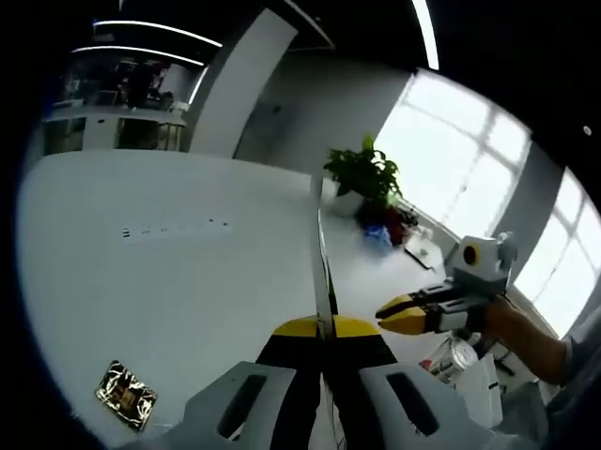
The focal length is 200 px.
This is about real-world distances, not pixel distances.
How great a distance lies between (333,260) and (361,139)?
2133 mm

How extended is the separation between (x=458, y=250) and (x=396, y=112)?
2394 millimetres

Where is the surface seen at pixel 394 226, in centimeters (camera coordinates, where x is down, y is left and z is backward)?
(-2.2, -33.8, -86.4)

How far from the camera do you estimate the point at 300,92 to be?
242.2 cm

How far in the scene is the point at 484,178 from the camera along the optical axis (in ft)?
5.299

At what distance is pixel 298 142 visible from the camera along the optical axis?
257.5 centimetres

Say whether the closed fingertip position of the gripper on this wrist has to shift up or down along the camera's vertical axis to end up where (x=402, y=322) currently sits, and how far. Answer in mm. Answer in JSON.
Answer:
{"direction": "down", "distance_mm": 42}

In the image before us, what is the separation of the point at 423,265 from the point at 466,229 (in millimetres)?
1516

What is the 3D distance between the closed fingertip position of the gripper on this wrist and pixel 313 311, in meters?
0.204

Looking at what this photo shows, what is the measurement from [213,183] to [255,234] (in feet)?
0.928

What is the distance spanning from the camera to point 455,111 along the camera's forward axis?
162.6 cm

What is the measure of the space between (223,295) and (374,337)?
0.242m

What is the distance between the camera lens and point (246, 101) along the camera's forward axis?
6.797ft

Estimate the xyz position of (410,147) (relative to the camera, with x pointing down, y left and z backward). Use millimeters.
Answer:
(-959, -1034, -1972)

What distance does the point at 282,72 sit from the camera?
8.168ft

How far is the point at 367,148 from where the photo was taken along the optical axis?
0.852 metres

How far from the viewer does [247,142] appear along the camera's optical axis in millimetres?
2894

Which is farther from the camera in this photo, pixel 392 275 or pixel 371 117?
pixel 371 117

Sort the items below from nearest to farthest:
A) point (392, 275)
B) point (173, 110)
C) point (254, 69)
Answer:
1. point (392, 275)
2. point (254, 69)
3. point (173, 110)

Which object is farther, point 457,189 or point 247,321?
point 457,189

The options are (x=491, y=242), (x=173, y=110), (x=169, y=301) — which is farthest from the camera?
(x=173, y=110)

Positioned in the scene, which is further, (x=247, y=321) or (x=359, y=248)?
(x=359, y=248)

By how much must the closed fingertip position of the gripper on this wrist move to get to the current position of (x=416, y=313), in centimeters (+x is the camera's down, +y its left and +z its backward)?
(3.4, -10.1, -5.0)

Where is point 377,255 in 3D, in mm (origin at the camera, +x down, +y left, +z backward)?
(85, -201, -674)

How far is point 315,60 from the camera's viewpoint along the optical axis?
2241 millimetres

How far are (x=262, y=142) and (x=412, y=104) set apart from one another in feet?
7.338

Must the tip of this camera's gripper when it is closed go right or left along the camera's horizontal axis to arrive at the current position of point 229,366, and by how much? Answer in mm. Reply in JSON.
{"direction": "left", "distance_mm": 100}
